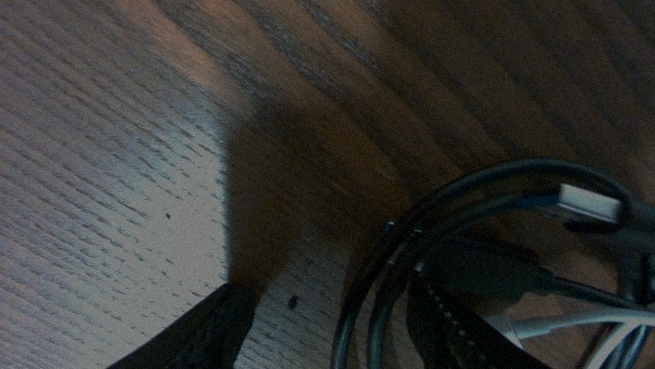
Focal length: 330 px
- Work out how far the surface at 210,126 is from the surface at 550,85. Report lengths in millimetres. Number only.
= 85
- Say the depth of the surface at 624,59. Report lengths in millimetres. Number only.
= 81
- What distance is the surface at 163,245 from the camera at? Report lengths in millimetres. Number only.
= 90
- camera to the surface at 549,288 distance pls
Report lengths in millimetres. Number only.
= 95
